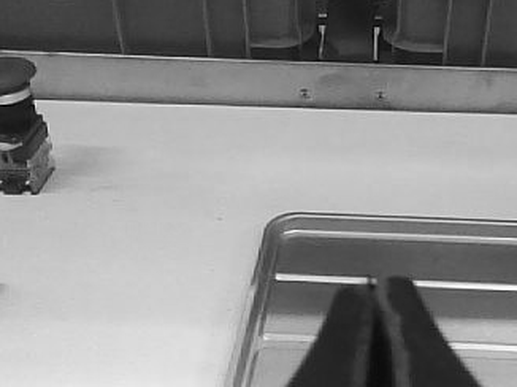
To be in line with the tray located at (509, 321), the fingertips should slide 0.07 m to the right.
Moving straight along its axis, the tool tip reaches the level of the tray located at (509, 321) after 0.22 m.
